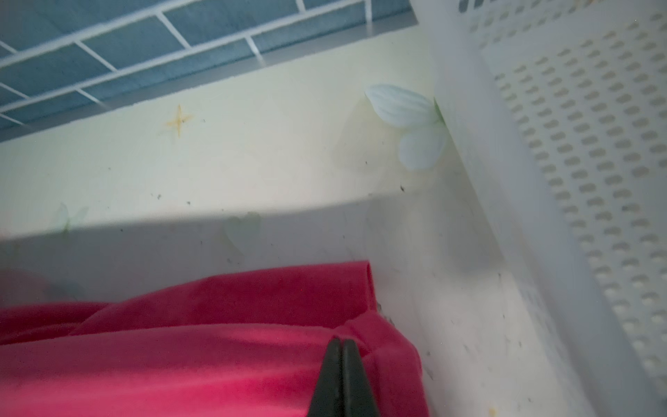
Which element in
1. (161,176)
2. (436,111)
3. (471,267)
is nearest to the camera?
(471,267)

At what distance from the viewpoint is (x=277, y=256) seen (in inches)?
7.44

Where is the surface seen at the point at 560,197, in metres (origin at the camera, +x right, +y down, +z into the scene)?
(0.149, -0.013, 0.157)

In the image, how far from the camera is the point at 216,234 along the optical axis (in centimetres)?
20.3

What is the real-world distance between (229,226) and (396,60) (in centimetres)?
20.1

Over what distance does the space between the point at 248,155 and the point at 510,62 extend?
8.82 inches

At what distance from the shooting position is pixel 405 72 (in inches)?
8.02

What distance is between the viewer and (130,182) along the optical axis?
23.3 cm

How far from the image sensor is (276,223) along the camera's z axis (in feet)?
0.642

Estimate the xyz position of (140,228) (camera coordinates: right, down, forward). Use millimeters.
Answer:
(-186, 10, 219)

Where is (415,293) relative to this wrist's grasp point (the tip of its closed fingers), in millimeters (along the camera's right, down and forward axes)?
(55, -1, 71)

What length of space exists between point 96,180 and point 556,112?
0.414m

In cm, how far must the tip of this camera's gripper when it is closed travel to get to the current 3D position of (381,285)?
8.2

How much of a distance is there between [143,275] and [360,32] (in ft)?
0.965

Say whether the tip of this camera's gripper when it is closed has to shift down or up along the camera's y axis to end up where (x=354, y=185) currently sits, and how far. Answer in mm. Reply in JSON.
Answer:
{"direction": "up", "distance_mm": 74}

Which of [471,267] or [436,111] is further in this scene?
[436,111]

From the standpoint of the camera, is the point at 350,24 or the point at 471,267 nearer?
the point at 471,267

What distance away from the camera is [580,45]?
0.569ft

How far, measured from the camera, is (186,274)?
200mm

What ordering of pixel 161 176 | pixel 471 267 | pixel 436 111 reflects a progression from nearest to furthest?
pixel 471 267 → pixel 436 111 → pixel 161 176

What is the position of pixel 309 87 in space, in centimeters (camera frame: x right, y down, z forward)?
(-2.7, -11.3, 21.9)

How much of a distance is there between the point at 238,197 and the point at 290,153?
59 mm

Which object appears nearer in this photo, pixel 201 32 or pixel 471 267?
pixel 471 267

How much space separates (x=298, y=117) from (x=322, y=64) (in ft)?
0.179

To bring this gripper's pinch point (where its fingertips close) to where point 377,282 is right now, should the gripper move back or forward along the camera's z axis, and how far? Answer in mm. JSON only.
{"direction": "forward", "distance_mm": 77}

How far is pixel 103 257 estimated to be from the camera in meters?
0.220

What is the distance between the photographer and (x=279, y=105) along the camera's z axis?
22.1 cm
